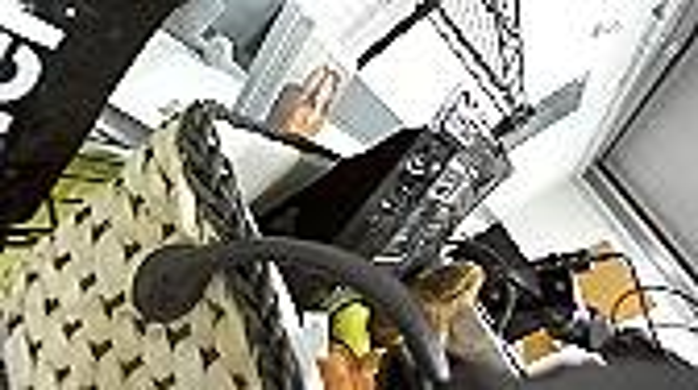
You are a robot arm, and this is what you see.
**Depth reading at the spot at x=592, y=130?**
2.58 metres

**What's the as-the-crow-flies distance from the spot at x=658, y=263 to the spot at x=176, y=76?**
4.36 metres

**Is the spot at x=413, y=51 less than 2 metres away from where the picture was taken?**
yes

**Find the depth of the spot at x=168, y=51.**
0.46 metres

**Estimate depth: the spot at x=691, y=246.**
3.24 metres

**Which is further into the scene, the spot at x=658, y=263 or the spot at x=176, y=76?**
the spot at x=658, y=263

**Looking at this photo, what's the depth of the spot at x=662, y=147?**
2.76 metres

